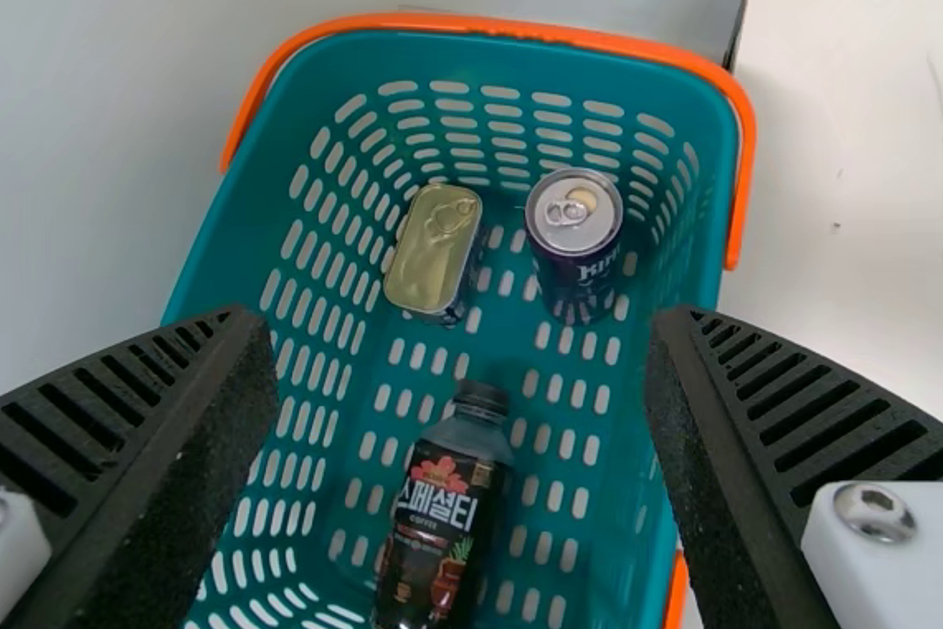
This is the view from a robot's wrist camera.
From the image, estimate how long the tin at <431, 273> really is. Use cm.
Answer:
I'd say 10.7 cm.
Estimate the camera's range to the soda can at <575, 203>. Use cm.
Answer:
Looks like 36.7 cm.
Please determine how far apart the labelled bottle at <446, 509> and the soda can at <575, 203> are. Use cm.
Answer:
Roughly 20.5 cm.
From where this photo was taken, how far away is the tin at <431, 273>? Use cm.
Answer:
The camera is 47.7 cm from the tin at <431, 273>.
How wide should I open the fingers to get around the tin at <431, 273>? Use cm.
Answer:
Roughly 6.0 cm.
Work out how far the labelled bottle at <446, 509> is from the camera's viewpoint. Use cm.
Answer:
Maybe 40.1 cm.
